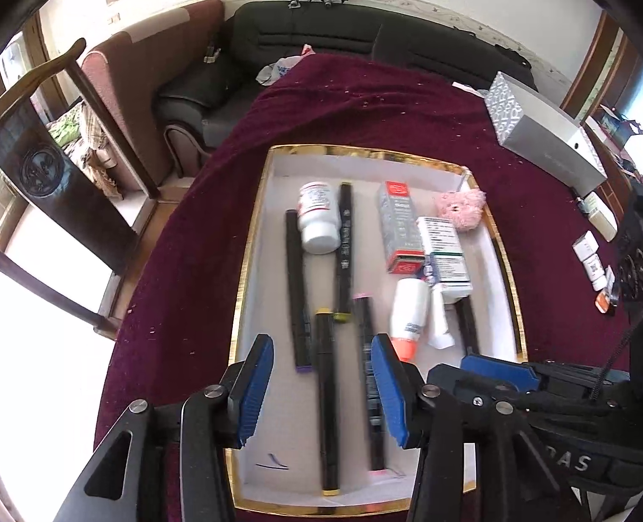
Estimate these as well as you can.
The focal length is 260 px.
Is the yellow-capped black marker near column 328, row 396 less than 9 centimeters out from the lens? Reply YES or NO.
NO
Is the dark maroon velvet tablecloth near column 361, row 117 less than 14 centimeters out from the lens? Reply YES or NO.
NO
Is the spot at column 365, row 253 less than 10 centimeters out from the lens? Reply YES or NO.
NO
Is the spot at column 370, row 134 less than 23 centimeters out from the lens? Reply YES or NO.
NO
Is the spot at column 206, row 415 less than 3 centimeters out from the lens? Reply YES or NO.
NO
Is the spot at column 529, row 166 less than 20 centimeters out from the lens? Reply YES or NO.
NO
